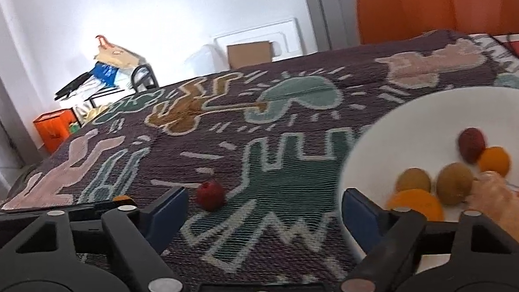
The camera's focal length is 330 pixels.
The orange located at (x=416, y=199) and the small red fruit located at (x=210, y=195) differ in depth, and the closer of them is the orange.
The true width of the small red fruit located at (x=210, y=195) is 0.025 metres.
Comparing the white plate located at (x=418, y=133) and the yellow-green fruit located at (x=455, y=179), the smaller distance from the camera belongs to the yellow-green fruit.
